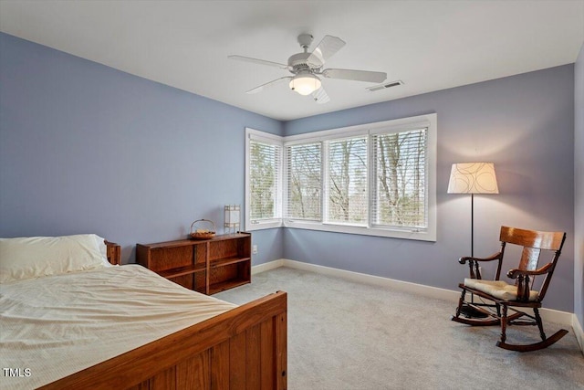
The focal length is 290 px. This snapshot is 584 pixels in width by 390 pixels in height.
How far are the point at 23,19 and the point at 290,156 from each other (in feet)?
11.8

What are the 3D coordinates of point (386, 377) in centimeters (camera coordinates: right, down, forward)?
(65, 126, 200)

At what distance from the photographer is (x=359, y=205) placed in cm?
431

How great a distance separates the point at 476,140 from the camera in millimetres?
3336

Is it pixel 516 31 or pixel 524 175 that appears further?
pixel 524 175

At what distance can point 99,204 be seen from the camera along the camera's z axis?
2975 mm

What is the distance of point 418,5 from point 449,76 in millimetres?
1436

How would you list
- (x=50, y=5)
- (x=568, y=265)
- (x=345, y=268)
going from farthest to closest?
1. (x=345, y=268)
2. (x=568, y=265)
3. (x=50, y=5)

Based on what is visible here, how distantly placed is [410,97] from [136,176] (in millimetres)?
3531

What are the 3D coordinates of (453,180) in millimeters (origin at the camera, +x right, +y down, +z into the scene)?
(1718, -156, 3090)

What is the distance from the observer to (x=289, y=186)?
16.9ft

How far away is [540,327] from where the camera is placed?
7.88 ft

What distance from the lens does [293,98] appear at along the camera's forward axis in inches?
154

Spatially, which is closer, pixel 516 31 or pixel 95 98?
pixel 516 31

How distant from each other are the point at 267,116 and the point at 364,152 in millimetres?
1735

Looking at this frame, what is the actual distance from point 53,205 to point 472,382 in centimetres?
369

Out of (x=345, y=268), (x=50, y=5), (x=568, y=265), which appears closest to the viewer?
(x=50, y=5)

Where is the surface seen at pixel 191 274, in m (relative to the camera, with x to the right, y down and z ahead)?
(-1.30, 1.03, 3.74)

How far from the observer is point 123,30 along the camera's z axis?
7.75ft

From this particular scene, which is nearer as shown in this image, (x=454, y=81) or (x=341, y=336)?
(x=341, y=336)

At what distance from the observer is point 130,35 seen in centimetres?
243

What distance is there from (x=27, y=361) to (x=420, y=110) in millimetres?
4116

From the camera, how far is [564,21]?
2.18 metres
